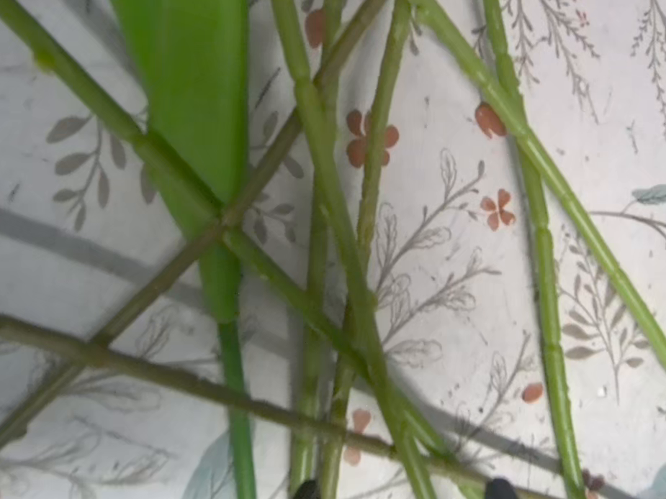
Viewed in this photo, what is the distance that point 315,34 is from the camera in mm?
133

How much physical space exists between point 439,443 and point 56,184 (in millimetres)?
118

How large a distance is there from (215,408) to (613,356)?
0.13m

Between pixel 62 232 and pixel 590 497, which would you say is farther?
pixel 590 497

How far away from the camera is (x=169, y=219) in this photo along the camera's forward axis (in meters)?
0.13

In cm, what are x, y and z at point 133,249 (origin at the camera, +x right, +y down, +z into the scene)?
(-4.7, 0.0, 12.6)

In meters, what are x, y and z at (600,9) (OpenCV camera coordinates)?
(0.092, -0.077, 0.151)

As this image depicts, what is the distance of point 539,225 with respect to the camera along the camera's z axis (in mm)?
139

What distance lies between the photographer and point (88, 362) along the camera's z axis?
124 mm

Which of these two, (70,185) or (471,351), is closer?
(70,185)

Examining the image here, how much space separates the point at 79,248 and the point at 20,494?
0.175 feet

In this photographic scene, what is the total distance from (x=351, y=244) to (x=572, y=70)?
0.315ft

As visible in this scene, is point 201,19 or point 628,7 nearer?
point 201,19

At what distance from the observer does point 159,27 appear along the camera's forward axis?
0.11 m

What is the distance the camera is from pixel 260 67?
0.426ft

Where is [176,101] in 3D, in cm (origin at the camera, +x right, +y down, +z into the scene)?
(-3.4, -3.1, 11.4)

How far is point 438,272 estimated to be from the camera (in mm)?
142

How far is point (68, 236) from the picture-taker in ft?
0.41

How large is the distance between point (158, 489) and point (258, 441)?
0.03m

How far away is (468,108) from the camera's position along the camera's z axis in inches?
5.62

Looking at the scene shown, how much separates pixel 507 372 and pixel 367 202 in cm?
6.7
